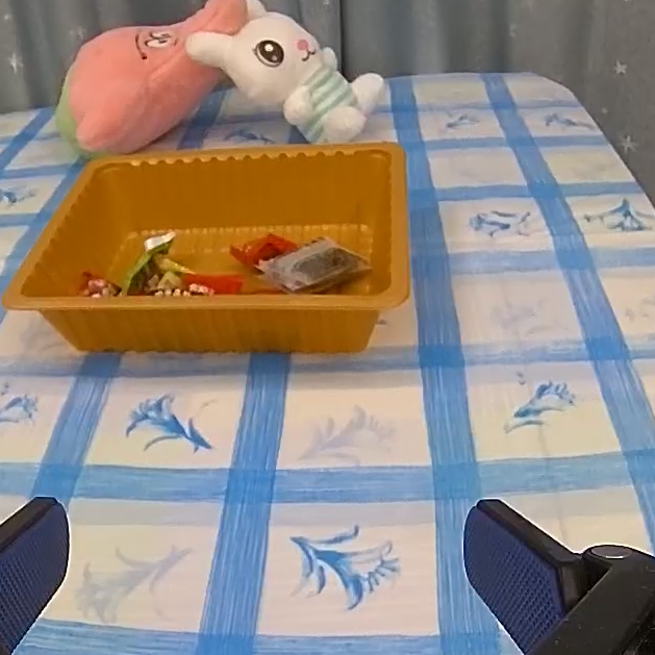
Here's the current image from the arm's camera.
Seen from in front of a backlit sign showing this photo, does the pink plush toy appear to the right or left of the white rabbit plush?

left

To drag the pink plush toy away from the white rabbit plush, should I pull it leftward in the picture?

yes

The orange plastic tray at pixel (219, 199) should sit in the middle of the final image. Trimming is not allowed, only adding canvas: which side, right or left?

left

